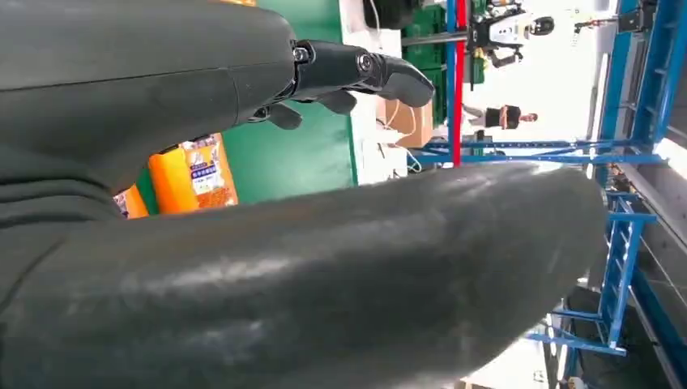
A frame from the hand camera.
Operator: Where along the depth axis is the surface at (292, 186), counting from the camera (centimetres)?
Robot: 65.3 cm
